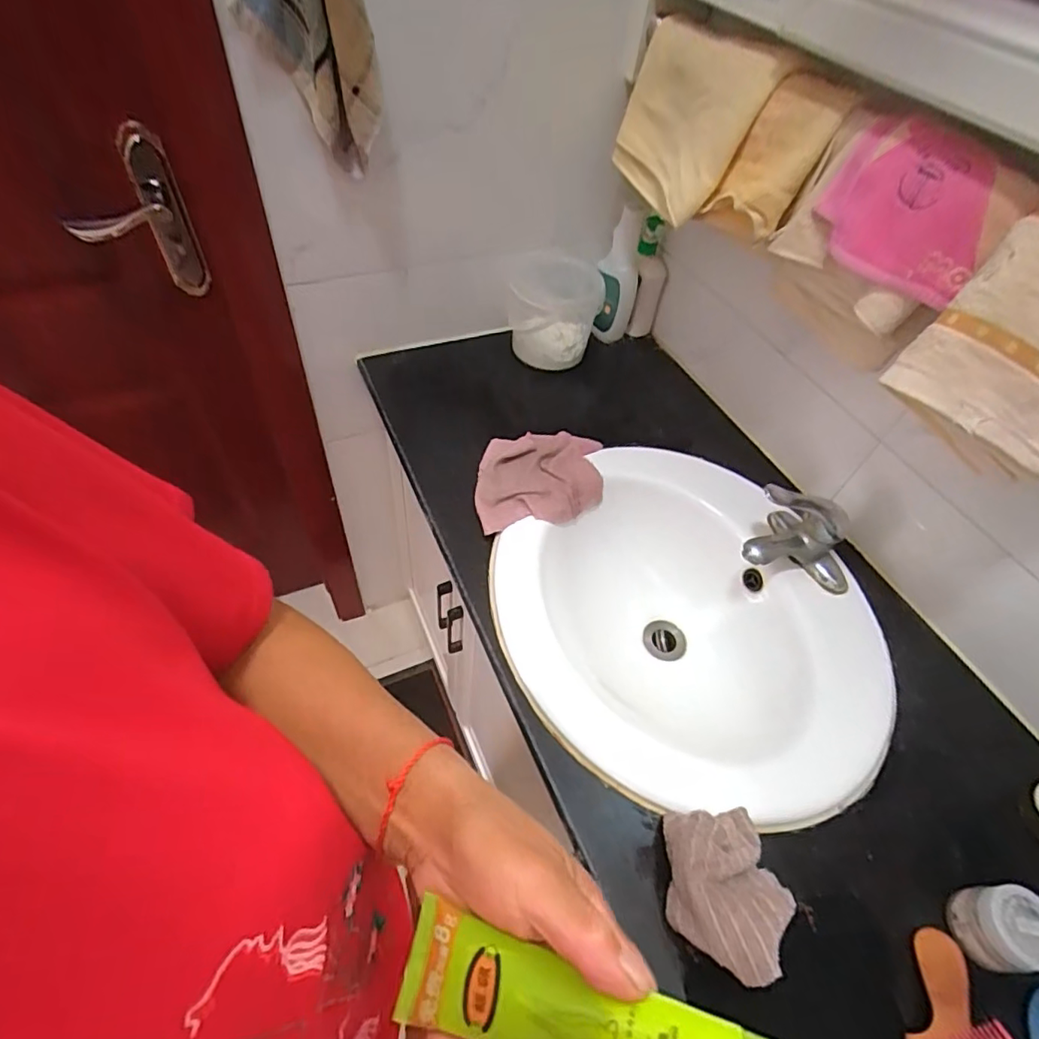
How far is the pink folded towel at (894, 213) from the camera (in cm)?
48.2
